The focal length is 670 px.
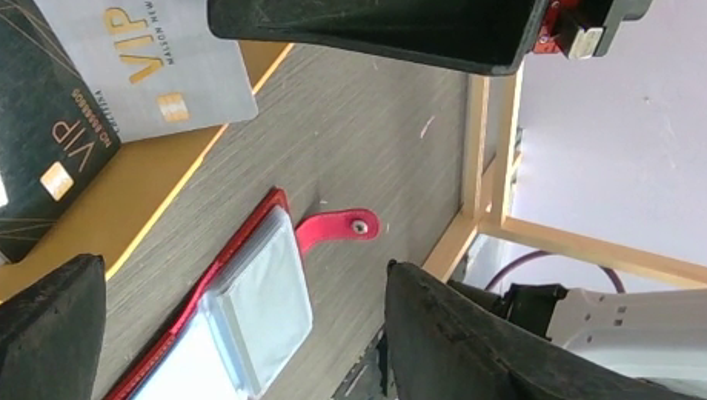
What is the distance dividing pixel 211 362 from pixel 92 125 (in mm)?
160

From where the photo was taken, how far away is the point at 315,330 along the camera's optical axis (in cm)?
45.2

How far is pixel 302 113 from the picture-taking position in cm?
36.2

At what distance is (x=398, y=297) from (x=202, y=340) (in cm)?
20.4

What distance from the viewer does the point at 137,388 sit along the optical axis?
0.277m

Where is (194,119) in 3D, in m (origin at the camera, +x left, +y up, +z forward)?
(0.051, 0.026, 0.209)

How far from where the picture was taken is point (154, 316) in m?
0.288

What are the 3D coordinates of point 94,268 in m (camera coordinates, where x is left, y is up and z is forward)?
(0.053, -0.014, 0.129)

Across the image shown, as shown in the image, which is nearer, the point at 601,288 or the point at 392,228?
the point at 392,228

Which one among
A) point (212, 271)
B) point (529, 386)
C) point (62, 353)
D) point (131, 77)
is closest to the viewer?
point (529, 386)

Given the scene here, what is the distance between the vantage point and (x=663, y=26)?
73.8cm

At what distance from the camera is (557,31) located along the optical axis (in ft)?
0.565

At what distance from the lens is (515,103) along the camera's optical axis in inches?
24.06

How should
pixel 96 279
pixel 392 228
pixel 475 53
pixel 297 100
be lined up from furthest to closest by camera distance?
1. pixel 392 228
2. pixel 297 100
3. pixel 475 53
4. pixel 96 279

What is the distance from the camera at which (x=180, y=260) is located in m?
0.296

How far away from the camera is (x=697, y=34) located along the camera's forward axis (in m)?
0.726

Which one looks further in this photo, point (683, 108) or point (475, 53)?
point (683, 108)

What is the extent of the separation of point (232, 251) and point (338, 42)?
17.9cm

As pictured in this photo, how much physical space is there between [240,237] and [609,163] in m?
0.632

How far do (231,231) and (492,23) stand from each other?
0.623ft

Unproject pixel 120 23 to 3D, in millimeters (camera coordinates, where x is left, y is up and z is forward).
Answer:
(67, 51, 184)

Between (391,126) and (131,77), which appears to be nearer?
(131,77)

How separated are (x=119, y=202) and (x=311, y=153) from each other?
187mm
